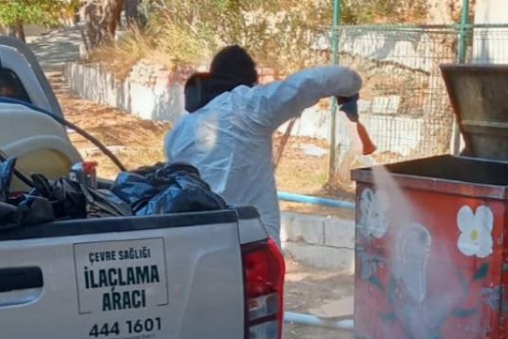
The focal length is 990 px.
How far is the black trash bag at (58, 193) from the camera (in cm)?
319.5
